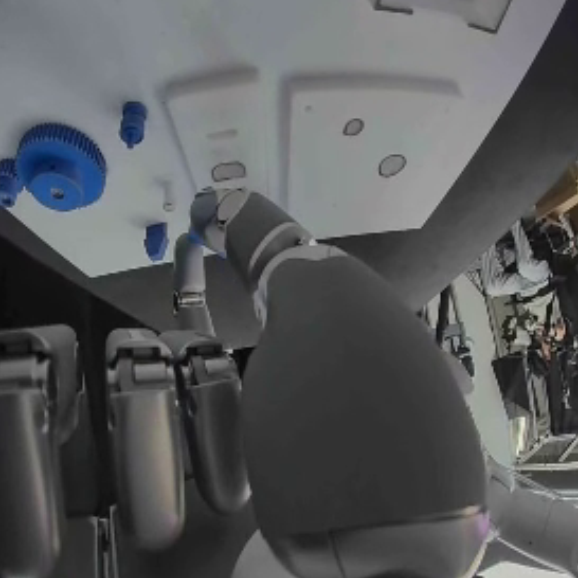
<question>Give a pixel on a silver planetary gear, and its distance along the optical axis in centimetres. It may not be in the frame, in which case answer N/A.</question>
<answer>N/A</answer>
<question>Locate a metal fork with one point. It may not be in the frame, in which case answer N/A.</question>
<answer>N/A</answer>
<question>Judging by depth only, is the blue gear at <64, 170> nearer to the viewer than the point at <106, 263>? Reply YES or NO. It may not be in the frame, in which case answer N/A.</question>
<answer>YES.</answer>
